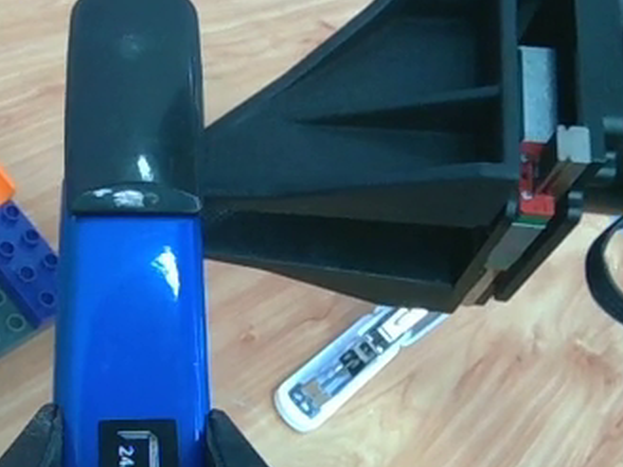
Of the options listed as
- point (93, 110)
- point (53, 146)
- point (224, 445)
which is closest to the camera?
point (224, 445)

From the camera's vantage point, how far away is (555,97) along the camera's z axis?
0.684ft

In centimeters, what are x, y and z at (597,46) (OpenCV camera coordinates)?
(6.2, -4.1, 20.4)

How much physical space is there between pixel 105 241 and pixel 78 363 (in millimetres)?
23

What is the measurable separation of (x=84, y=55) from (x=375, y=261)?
100 millimetres

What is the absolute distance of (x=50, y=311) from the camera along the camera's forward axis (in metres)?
0.38

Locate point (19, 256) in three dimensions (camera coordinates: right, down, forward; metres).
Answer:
(-0.143, 0.010, 0.385)

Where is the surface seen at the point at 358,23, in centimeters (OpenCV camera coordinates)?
(1.0, -5.1, 21.3)

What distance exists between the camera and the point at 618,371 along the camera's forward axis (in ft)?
2.12

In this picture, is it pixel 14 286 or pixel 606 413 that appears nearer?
pixel 14 286

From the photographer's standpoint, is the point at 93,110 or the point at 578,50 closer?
the point at 93,110

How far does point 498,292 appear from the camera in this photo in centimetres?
23.6

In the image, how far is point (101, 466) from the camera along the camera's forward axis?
12.0 centimetres

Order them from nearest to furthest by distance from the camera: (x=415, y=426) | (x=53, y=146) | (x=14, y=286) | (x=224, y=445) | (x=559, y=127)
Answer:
1. (x=224, y=445)
2. (x=559, y=127)
3. (x=14, y=286)
4. (x=53, y=146)
5. (x=415, y=426)

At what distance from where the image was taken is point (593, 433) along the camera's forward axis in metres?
0.59

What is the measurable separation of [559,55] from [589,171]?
0.111 feet

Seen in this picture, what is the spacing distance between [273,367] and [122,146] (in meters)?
0.33

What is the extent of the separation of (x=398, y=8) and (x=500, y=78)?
36 millimetres

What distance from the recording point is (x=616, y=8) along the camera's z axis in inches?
8.28

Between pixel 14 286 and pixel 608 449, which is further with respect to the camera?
pixel 608 449

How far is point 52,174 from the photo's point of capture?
449mm

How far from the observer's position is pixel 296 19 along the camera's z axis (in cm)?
67.3

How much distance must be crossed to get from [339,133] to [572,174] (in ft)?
0.17
